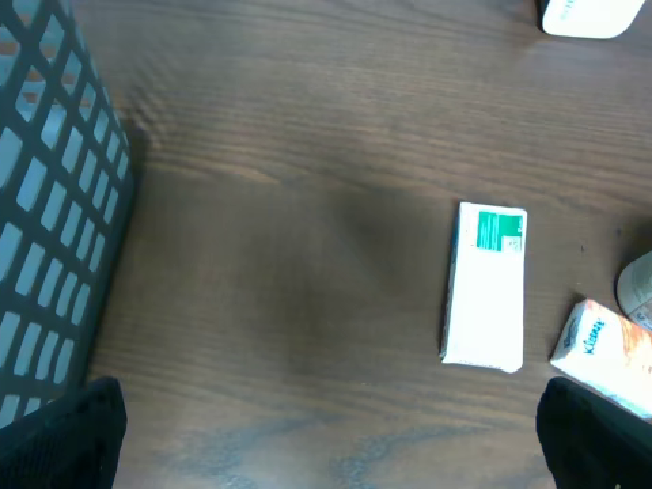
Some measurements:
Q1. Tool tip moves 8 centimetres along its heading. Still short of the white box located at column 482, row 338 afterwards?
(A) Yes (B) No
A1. A

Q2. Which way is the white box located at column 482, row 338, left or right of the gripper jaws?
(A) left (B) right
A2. B

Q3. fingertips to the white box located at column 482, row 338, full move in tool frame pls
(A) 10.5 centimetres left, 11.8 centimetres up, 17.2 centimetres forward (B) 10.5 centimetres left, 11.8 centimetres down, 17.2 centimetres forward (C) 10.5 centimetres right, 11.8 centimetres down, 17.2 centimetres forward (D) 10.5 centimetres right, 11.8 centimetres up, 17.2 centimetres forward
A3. C

